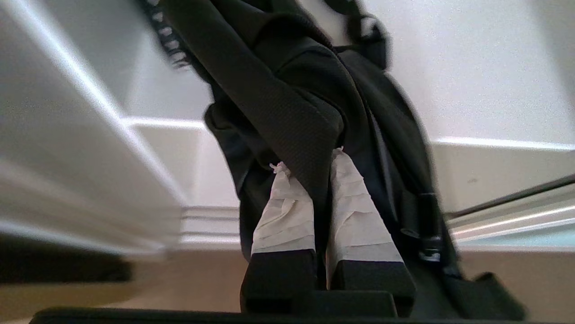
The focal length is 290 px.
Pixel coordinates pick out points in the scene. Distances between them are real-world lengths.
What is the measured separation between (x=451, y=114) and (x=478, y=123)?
4.6 centimetres

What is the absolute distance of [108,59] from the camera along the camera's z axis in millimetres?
323

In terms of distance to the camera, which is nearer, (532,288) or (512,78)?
(512,78)

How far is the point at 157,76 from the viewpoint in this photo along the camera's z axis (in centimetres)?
39.7

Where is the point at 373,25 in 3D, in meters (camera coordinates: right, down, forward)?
(0.111, -0.185, 0.386)

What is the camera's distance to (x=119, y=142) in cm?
38.3

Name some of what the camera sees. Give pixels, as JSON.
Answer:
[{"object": "floppy black bag", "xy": [287, 90]}]

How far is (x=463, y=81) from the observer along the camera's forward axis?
0.487 meters

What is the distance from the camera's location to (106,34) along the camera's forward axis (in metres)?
0.315

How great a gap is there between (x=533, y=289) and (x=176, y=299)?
1105 mm

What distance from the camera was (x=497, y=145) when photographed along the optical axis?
44.0 cm

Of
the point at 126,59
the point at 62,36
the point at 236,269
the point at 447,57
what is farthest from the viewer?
the point at 236,269

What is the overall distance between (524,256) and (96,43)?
1.278 metres

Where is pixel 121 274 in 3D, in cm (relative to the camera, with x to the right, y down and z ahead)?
(-42.8, 27.6, 73.0)

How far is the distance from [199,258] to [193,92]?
0.549 meters

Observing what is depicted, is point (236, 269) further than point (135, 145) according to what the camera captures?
Yes

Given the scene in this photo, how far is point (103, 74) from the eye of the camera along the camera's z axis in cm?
31.2

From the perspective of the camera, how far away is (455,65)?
0.499m
